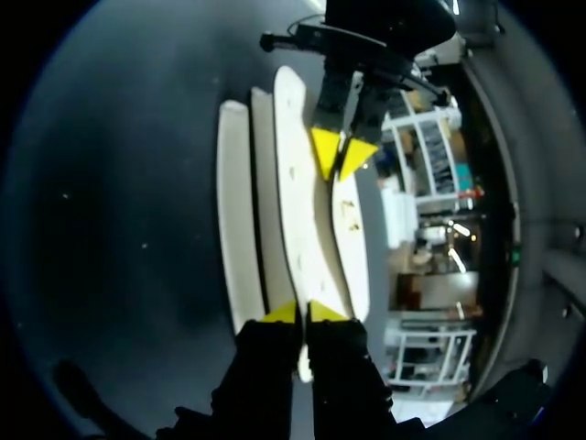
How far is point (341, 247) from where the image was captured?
14.8 centimetres

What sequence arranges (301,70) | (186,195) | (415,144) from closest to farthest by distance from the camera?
(186,195), (301,70), (415,144)

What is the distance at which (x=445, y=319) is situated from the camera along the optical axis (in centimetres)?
218.0

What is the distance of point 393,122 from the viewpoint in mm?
2365

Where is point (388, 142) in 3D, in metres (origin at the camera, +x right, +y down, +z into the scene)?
(1.305, -1.283, 2.525)

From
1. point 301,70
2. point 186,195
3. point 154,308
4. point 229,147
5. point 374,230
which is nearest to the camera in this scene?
point 154,308

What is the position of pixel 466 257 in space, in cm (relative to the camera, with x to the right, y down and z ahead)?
(383.3, 68.2, 329.6)

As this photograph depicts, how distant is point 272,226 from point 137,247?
91mm

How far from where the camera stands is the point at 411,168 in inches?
95.31

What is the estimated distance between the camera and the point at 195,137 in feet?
0.341

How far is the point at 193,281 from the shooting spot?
0.323ft

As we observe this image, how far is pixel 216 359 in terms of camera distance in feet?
0.323

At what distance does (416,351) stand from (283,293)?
151.51 inches

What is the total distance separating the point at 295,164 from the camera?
11.2 cm

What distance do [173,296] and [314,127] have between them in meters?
0.140

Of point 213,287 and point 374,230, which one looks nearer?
point 213,287

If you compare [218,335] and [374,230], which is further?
[374,230]

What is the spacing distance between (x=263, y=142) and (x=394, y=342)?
3.960 metres

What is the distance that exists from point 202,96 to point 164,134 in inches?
1.81

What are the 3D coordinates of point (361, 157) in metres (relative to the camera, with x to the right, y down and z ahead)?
(0.045, -0.054, 0.136)

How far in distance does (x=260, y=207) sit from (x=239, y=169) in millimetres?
33

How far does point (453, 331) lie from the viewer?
6.695 feet
